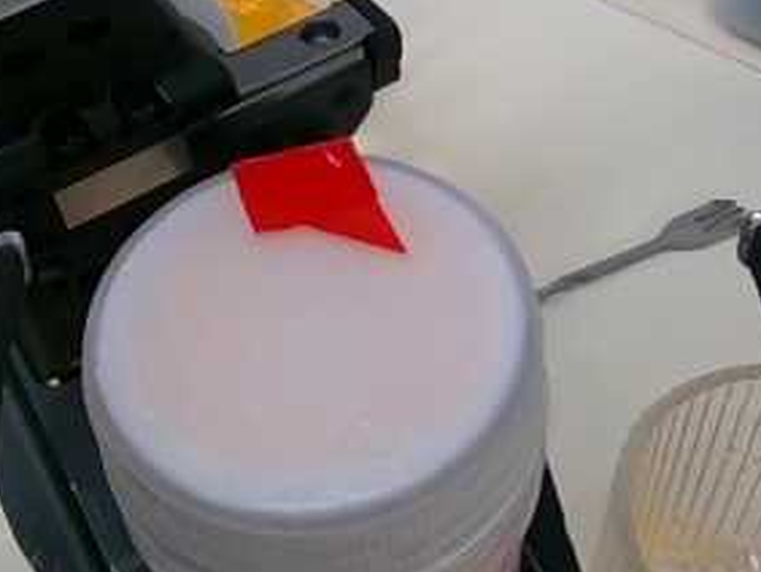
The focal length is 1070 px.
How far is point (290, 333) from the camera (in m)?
0.091
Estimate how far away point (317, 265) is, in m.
0.096
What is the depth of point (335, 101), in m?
0.141
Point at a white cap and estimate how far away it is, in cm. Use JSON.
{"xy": [317, 406], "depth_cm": 8.5}
